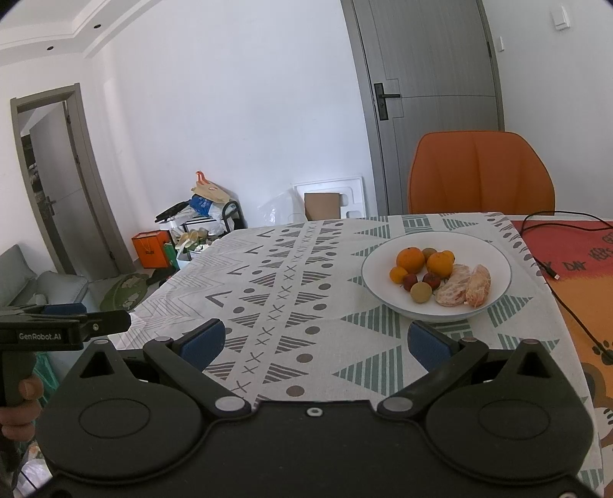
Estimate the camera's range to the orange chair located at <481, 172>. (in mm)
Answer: 740 mm
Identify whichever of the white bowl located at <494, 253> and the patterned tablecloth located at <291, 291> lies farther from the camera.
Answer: the patterned tablecloth
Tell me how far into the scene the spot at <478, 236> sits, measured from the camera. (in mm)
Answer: 463 mm
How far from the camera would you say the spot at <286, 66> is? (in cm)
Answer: 153.1 cm
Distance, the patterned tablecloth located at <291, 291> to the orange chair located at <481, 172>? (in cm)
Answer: 69.0 cm
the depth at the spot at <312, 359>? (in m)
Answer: 0.304 m
